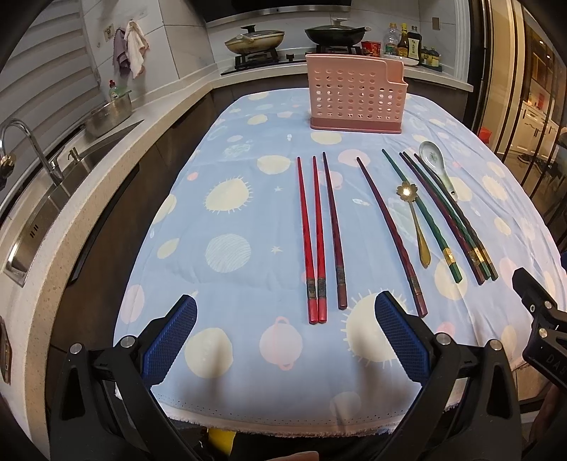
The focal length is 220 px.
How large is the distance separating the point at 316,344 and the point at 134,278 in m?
0.216

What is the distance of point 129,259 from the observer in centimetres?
36.4

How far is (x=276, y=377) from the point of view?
0.141 meters

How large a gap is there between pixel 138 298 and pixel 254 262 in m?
0.141

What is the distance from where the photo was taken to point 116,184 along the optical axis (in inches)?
12.62

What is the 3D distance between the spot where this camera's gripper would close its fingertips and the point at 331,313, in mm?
66

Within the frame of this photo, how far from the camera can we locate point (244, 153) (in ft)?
1.147

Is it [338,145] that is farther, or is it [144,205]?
[144,205]

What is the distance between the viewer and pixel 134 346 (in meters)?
0.060

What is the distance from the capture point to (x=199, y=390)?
0.135 metres

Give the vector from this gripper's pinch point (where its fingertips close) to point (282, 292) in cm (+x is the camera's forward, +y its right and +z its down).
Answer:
(5.8, -0.1, 2.0)

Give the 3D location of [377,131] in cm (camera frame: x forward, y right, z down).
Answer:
(36.0, 17.8, -18.8)

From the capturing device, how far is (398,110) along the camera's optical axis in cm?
32.6

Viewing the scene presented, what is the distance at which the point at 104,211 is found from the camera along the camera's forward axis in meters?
0.291

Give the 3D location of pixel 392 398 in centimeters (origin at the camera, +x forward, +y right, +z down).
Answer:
(11.4, 8.3, 12.8)

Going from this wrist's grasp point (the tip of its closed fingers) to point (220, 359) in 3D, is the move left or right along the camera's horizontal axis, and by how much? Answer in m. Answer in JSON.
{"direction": "left", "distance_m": 0.053}

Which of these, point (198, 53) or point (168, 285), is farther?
point (198, 53)

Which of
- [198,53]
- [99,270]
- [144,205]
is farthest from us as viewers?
[198,53]

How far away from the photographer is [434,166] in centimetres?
27.8

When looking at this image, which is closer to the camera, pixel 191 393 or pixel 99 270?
pixel 191 393

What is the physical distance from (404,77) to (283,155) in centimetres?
87.8

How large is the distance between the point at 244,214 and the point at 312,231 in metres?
0.084

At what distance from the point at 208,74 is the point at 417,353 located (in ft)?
4.585

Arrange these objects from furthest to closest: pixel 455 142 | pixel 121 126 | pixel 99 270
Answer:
1. pixel 121 126
2. pixel 455 142
3. pixel 99 270

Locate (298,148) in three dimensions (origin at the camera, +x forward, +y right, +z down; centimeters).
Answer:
(33.9, 2.4, -13.3)

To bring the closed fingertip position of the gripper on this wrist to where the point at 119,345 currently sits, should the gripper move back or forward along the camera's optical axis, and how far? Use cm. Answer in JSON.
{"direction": "back", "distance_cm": 7.2}

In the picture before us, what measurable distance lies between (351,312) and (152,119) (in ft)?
2.101
